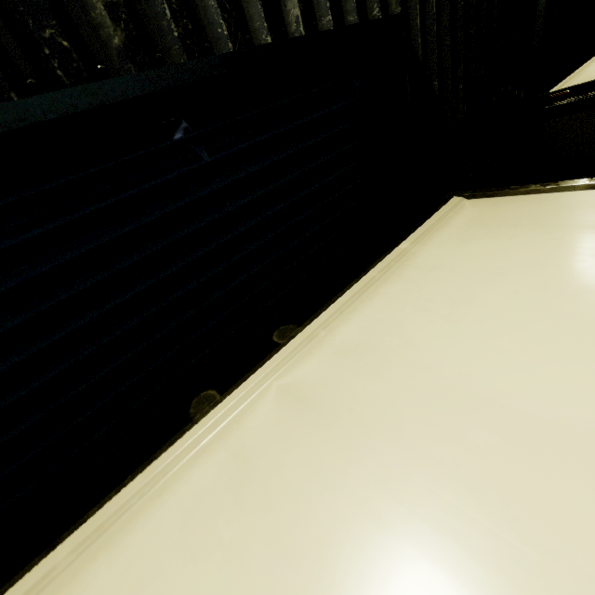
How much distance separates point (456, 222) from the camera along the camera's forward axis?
1291 millimetres

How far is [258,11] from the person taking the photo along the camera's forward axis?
97cm

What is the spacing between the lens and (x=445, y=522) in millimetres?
459

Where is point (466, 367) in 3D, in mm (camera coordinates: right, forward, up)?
(382, 673, -159)

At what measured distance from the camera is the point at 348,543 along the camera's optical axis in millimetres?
481

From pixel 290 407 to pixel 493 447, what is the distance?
0.43 meters

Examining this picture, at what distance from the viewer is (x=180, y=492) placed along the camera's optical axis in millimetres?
667

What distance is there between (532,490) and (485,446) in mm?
82

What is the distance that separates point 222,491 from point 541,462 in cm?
59

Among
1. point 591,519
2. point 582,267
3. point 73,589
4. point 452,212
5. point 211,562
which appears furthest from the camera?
point 452,212

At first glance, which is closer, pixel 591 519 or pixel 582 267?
pixel 591 519

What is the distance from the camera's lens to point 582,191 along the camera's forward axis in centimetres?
114

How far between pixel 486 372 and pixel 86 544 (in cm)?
93

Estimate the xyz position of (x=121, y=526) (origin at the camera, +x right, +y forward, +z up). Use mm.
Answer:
(-384, 649, -500)

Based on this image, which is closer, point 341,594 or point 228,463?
point 341,594

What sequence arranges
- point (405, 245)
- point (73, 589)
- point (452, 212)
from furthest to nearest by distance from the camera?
1. point (452, 212)
2. point (405, 245)
3. point (73, 589)

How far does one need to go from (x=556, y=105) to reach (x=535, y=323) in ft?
10.6

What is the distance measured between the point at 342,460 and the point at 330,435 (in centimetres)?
6

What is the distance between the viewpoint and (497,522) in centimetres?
44

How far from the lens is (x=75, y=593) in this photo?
0.57 m

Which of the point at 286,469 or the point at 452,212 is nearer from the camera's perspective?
the point at 286,469

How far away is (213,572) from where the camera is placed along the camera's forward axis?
51 centimetres

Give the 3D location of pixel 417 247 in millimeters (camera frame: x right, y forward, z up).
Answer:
(496, 1225, 205)
